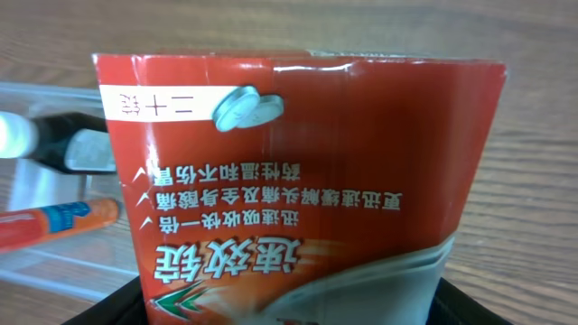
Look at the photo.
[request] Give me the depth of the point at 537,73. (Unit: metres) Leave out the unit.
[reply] 0.244
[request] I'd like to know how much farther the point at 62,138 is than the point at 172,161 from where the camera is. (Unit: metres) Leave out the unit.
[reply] 0.167
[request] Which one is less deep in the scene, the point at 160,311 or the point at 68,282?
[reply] point at 160,311
